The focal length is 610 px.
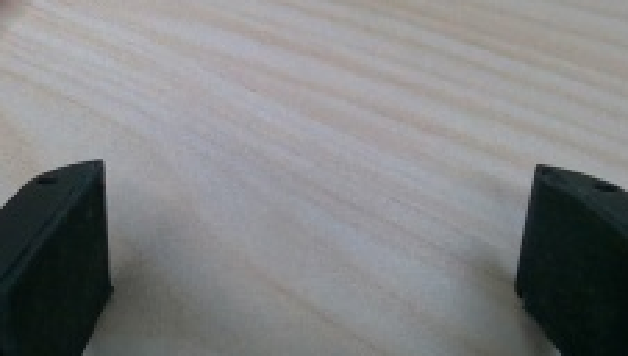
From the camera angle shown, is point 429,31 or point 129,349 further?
point 429,31

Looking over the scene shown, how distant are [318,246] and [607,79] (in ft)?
0.24

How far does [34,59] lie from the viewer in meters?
0.12

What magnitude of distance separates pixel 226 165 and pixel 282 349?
1.41 inches

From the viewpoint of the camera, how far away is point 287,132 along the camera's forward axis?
12.0 centimetres

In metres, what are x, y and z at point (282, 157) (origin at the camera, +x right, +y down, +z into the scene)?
(-0.006, -0.004, 0.117)

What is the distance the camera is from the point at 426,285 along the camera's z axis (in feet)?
0.35

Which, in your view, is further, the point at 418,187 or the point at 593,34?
the point at 593,34

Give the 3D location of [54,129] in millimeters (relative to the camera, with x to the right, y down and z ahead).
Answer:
(-52, -10, 116)

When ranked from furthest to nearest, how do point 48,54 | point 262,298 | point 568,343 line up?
point 48,54
point 262,298
point 568,343

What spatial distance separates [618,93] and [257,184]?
0.08m

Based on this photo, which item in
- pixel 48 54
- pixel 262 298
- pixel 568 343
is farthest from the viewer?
pixel 48 54

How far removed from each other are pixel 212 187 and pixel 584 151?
73mm

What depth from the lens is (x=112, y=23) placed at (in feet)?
0.42

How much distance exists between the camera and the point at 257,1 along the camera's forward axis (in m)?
0.14

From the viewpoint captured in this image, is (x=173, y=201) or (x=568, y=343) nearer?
(x=568, y=343)

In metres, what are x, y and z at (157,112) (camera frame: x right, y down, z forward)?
(-0.032, -0.013, 0.119)

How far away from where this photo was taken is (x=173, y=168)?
11.4 cm

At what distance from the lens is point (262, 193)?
4.45 inches

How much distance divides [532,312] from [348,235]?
33 mm

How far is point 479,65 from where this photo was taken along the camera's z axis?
132mm

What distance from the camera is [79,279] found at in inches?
2.98

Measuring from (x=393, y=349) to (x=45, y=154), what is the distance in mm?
73
